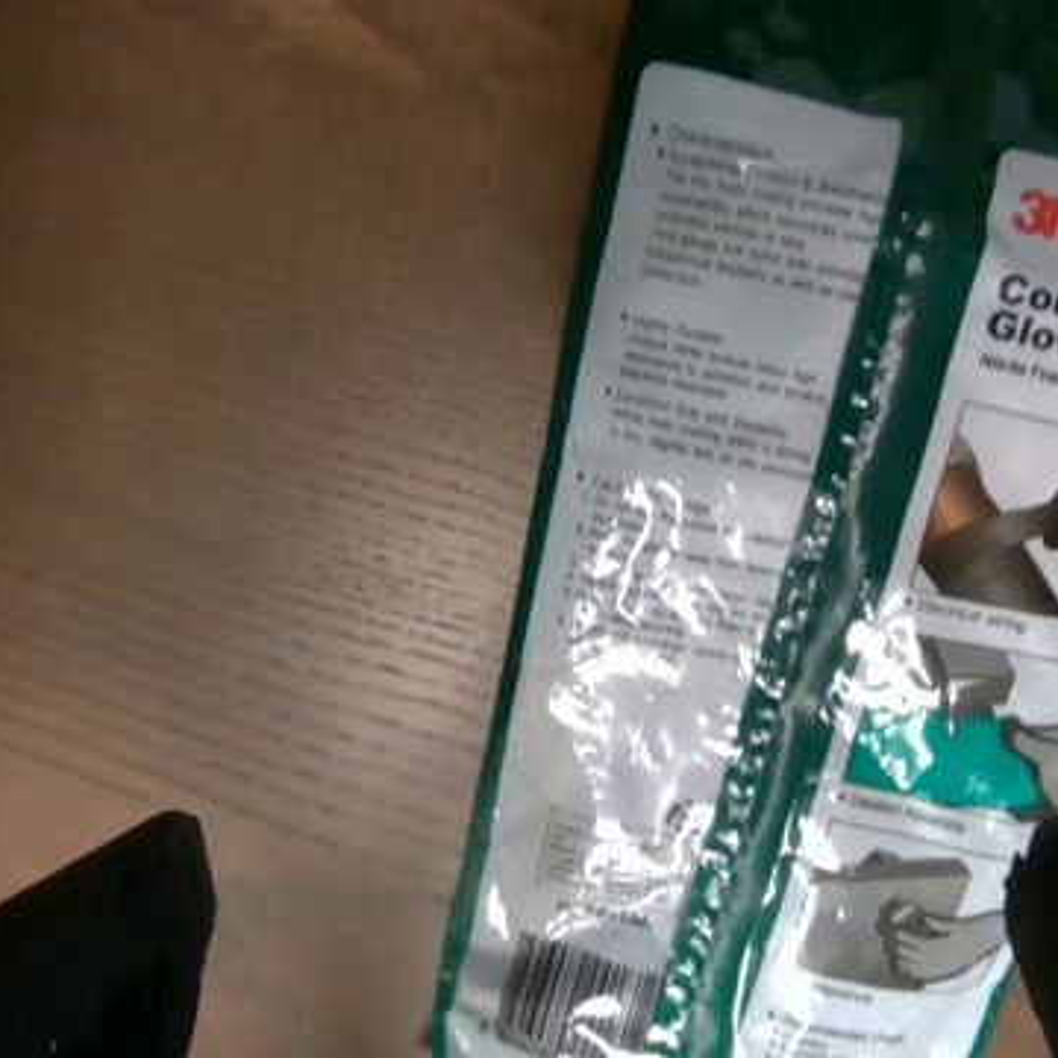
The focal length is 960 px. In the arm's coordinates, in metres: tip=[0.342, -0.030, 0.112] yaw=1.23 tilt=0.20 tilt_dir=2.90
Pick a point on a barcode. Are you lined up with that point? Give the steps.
Barcode: at (574, 1000)
Spot straight below the gripper: (609, 561)
Error right in the image ≈ -0.007 m
Error up in the image ≈ -0.111 m
Image right, in the arm's axes = (cos(yaw), sin(yaw)) = (cos(1.23), sin(1.23)) = (0.334, 0.942)
Image up, in the arm's axes = (-sin(yaw), cos(yaw)) = (-0.942, 0.334)
Move = error right · image right + error up · image up = -0.007 · (0.334, 0.942) + (-0.111) · (-0.942, 0.334) = (0.102, -0.044) m
New position = tip + move = (0.342, -0.030) + (0.102, -0.044) = (0.444, -0.074) m
Length of the move = √(0.102² + (-0.044)²) = 0.111 m
Lined up (within 0.02 m)? 0.111 ≥ 0.02, so no
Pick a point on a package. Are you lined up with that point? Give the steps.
Package: at (959, 207)
Spot straight below the gripper: (609, 561)
Error right in the image ≈ 0.064 m
Error up in the image ≈ 0.071 m
Image right, in the arm's axes = (cos(yaw), sin(yaw)) = (cos(1.23), sin(1.23)) = (0.334, 0.942)
Image up, in the arm's axes = (-sin(yaw), cos(yaw)) = (-0.942, 0.334)
Move = error right · image right + error up · image up = 0.064 · (0.334, 0.942) + 0.071 · (-0.942, 0.334) = (-0.046, 0.084) m
New position = tip + move = (0.342, -0.030) + (-0.046, 0.084) = (0.296, 0.054) m
Length of the move = √((-0.046)² + 0.084²) = 0.096 m
Lined up (within 0.02 m)? 0.096 ≥ 0.02, so no
